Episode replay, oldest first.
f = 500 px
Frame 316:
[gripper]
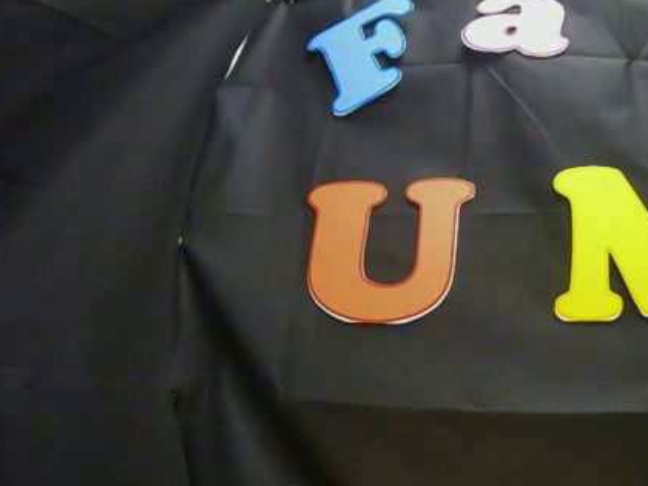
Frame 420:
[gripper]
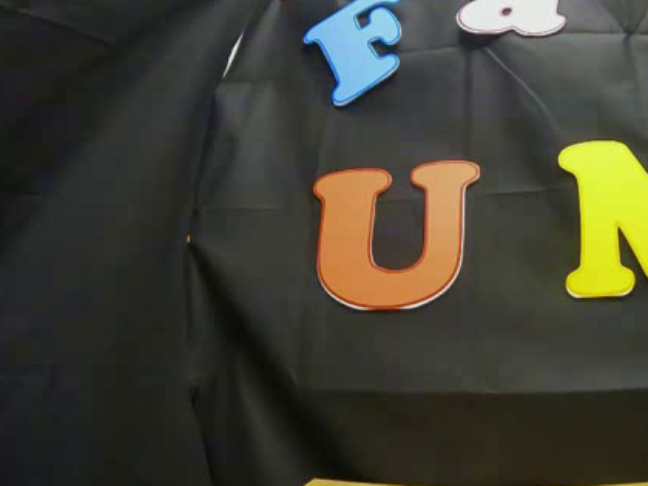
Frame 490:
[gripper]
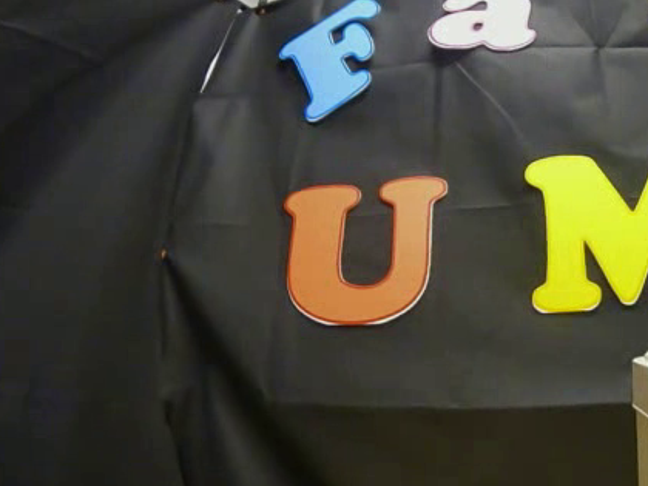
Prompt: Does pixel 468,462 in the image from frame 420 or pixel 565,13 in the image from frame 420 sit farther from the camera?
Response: Pixel 565,13 in the image from frame 420.

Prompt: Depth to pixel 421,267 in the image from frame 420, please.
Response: ~80.5 cm.

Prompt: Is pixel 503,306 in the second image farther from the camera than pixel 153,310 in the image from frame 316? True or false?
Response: False.

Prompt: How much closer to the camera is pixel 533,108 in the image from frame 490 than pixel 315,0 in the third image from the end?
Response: 30.0 cm.

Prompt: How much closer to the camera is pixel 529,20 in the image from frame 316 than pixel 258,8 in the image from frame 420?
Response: 23.8 cm.

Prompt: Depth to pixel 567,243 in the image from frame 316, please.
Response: ~72.8 cm.

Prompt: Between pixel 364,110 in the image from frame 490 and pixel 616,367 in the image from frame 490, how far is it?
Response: ~70.8 cm.

